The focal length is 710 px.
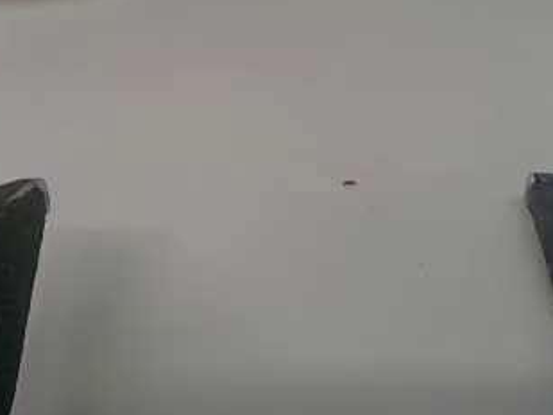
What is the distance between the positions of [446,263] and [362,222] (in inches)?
0.58

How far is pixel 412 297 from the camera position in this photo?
108 mm

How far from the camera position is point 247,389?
101 millimetres

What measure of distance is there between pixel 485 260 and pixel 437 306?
0.011 m

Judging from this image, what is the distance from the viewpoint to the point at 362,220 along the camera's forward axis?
0.384 feet

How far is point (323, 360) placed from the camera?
0.103 metres

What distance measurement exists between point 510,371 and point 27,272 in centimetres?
6.5

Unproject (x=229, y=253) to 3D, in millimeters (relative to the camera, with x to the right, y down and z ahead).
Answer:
(-8, 7, 116)

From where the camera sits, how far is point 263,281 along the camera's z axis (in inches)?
4.40

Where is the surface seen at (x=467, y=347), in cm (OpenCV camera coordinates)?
(2.6, 1.9, 10.2)

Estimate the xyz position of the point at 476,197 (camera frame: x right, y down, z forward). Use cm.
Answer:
(3.2, -0.2, 11.7)

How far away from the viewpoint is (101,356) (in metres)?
0.105

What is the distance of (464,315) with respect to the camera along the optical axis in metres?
0.105

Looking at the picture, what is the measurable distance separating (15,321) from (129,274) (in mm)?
30

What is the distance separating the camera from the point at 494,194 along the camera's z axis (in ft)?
0.384

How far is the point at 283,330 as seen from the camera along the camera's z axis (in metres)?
0.107
